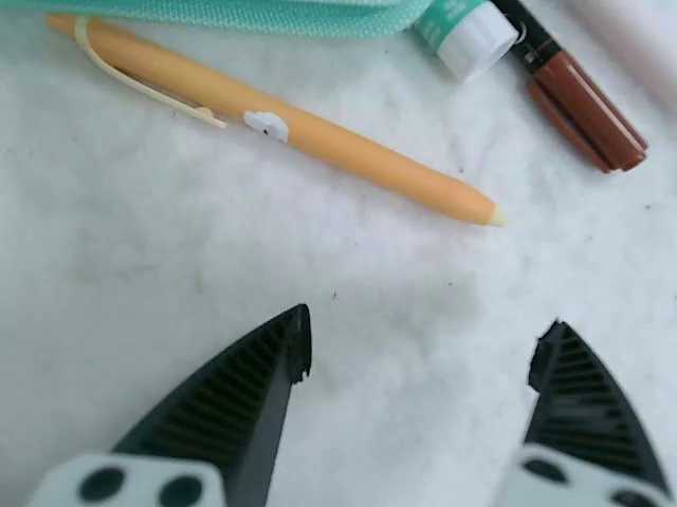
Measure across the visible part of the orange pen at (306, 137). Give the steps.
True size ≈ 14.7 cm
Endpoints: (48, 22), (501, 225)
Size in pixels = √((501 - 48)² + (225 - 22)²) = 496 px
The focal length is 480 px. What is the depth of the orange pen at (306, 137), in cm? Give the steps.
Distance = focal length · true size / size in pixels = 480 · 14.7 / 496 = 14.2 cm
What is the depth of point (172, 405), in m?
0.091
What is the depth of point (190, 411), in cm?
9.1
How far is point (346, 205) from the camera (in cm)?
14.2
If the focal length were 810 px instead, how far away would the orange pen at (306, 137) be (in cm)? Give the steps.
Distance = focal length · true size / size in pixels = 810 · 14.7 / 496 = 24.0 cm
